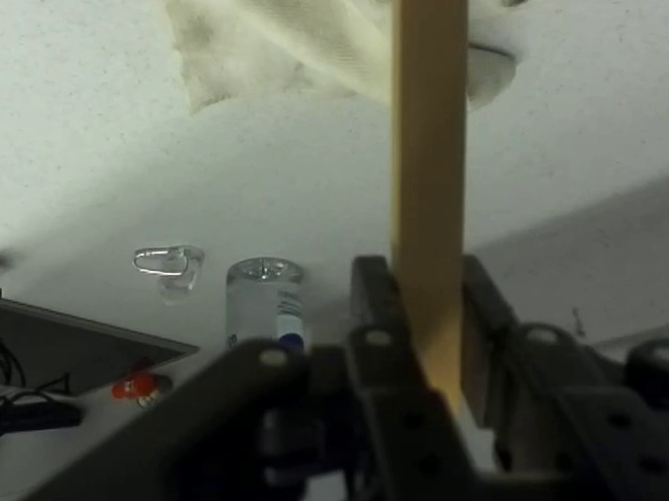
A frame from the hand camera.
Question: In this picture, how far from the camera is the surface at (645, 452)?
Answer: Around 9.6 centimetres.

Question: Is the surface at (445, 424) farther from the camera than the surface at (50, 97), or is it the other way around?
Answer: The surface at (50, 97).

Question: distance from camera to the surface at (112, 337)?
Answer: Around 90.6 centimetres.

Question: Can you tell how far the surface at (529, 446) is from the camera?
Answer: Around 11.9 centimetres.

